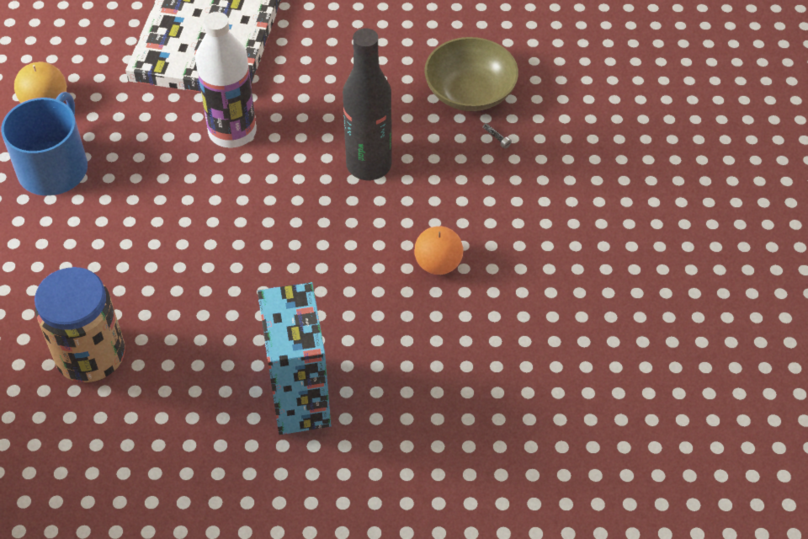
(1) Check: the bottle at (367, 111) nearer than 270 cm to camera? Write 1 for yes and 0 for no.
Solution: 1
(2) Say how far the bottle at (367, 111) is from the bolt at (498, 136). A rough figure will do. Tell me briefly.
Solution: roughly 22 cm
(3) is the bolt at (498, 136) further away than 360 cm from cam
Write 1 for yes and 0 for no.
Solution: 0
(4) how far between the mug at (43, 133) and the spot at pixel (330, 420)
A rough figure will do. Tell me briefly.
Solution: That's roughly 57 cm.
(5) What is the distance between the spot at pixel (351, 53) and the spot at pixel (75, 231), measured point to point? A rough figure will do. Tell me briefly.
Solution: I'd say 46 cm.
